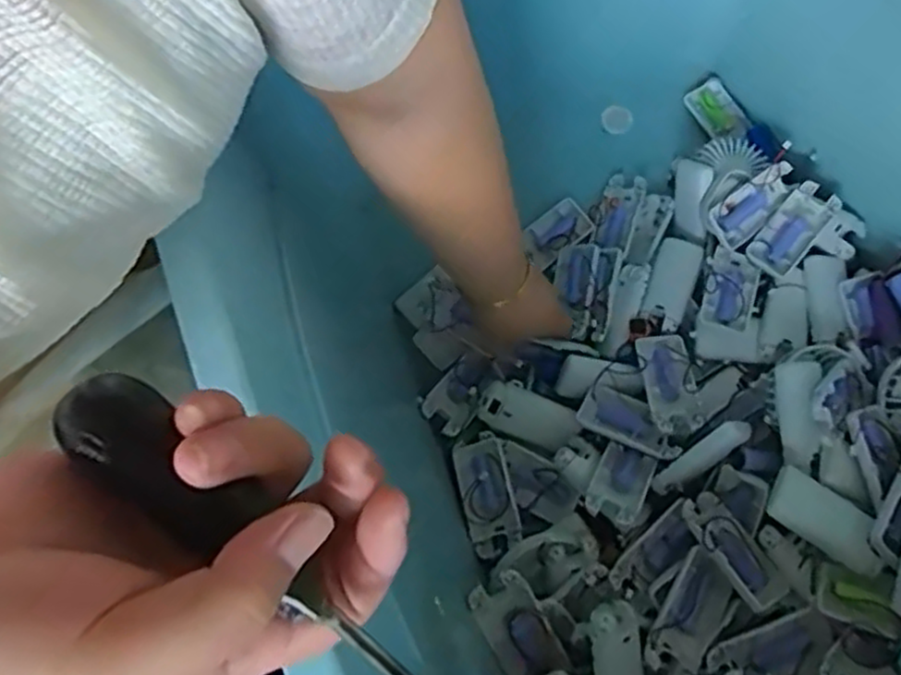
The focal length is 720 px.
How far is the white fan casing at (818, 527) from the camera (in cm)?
54.2
